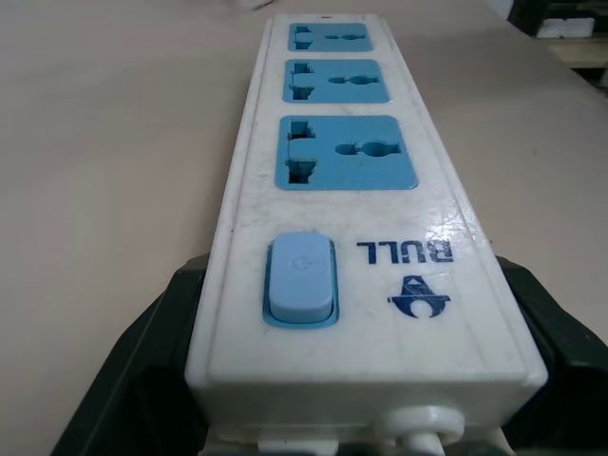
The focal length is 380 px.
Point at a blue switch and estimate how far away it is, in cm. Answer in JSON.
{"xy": [300, 296], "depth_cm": 6.1}
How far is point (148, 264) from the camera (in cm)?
11.3
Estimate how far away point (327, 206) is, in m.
0.08
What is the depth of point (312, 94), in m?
0.12
